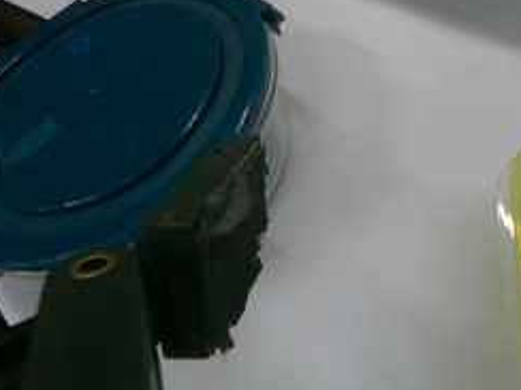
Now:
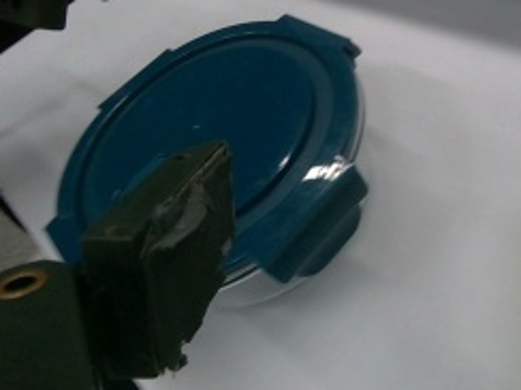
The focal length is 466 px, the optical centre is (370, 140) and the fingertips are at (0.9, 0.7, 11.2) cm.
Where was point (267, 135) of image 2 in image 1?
[170, 101]
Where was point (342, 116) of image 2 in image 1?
[249, 85]
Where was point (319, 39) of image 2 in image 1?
[238, 1]
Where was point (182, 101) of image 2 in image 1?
[83, 60]
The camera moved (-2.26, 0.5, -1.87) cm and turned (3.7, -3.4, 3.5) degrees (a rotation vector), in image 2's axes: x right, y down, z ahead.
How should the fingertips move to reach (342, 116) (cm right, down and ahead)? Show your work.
Same point in image 1: (249, 85)
Lens distortion: small
Corrected for the turn = (249, 85) rotated by (-3.7, 3.4, -3.5) degrees = (276, 122)
Shift in x = 276 - 342 = -66 px
Pixels from centre = 276 - 370 = -94 px
Depth = (focal length · move right - pixels from centre · move ahead) / shift = (466 · (-2.26) - (-94) · (-1.87)) / (-66) = (-1053.16 - 175.78) / (-66) = -1228.94 / (-66) = 18.6 cm
Right of the camera = (x - centre x) · depth / focal length = (342 - 370) · 18.6 / 466 = -1.1 cm
Down from the camera = (y - centre y) · depth / focal length = (116 - 140) · 18.6 / 466 = -1.0 cm
From the fingertips = (right, down, depth) - fingertips = (-1.1, -1.0, 18.6) - (0.9, 0.7, 11.2) = (-2.0, -1.7, 7.4) cm
Between the fingers? no
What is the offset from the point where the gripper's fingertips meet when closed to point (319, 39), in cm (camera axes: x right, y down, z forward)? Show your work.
Same point in image 1: (238, 1)
Lens distortion: small
Corrected for the turn = (238, 1) rotated by (-3.7, 3.4, -3.5) degrees = (262, 42)
Shift in x = 262 - 319 = -57 px
Pixels from centre = 262 - 370 = -108 px
Depth = (focal length · move right - pixels from centre · move ahead) / shift = (466 · (-2.26) - (-108) · (-1.87)) / (-57) = (-1053.16 - 201.96) / (-57) = -1255.12 / (-57) = 22.0 cm
Right of the camera = (x - centre x) · depth / focal length = (319 - 370) · 22.0 / 466 = -2.4 cm
Down from the camera = (y - centre y) · depth / focal length = (39 - 140) · 22.0 / 466 = -4.8 cm
From the fingertips = (right, down, depth) - fingertips = (-2.4, -4.8, 22.0) - (0.9, 0.7, 11.2) = (-3.3, -5.5, 10.8) cm
Between the fingers? no
